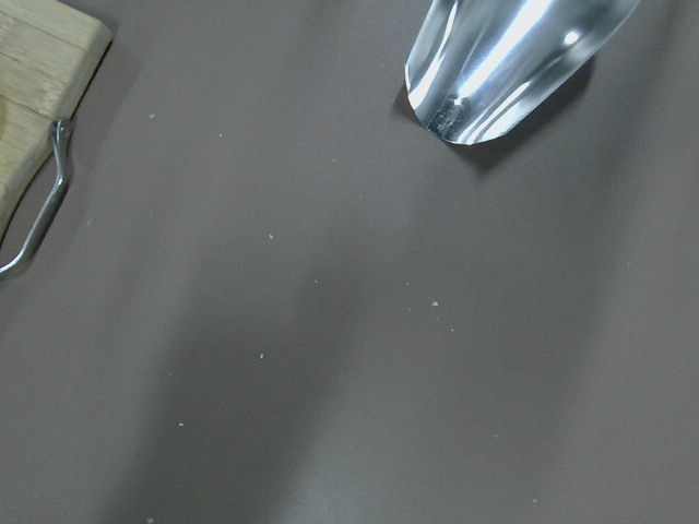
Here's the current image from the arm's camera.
Q1. I'd like the distance from the camera to the shiny steel scoop at pixel (513, 55).
A1. 11.0 in

Q2. Give me the depth of the spot at (671, 283).
A2. 11.4 in

Q3. Give me the direct distance from the shiny steel scoop at pixel (513, 55) to the spot at (73, 198).
A3. 10.6 in

Q4. Would you say the spot at (191, 287) sits under 26 in away from the camera?
A4. Yes

Q5. Say the depth of the spot at (663, 382).
A5. 11.3 in

